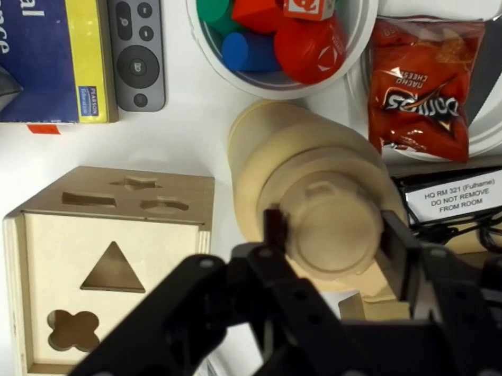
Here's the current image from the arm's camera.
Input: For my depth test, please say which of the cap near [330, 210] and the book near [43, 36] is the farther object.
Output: the book
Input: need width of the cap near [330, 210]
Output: approximately 3.6 centimetres
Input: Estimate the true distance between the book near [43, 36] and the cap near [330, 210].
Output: approximately 29.8 centimetres
